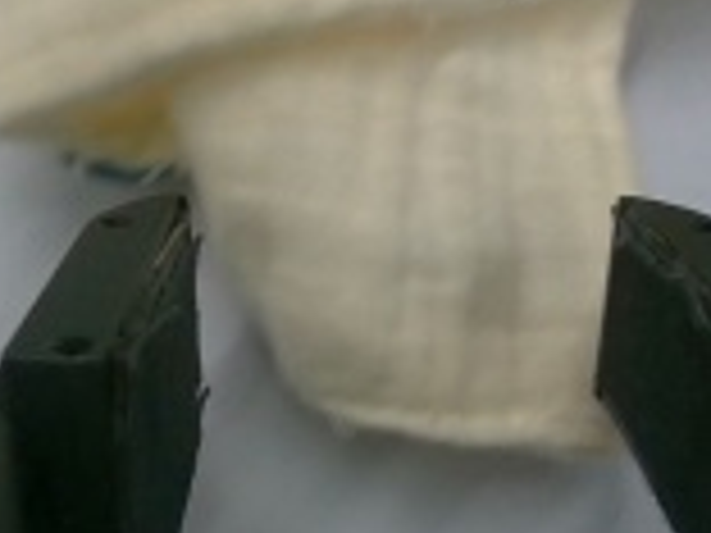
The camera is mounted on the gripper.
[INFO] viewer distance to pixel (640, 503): 4.8 inches.
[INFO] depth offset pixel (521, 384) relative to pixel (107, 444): 1.0 inches.
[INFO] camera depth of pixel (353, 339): 3.7 inches.
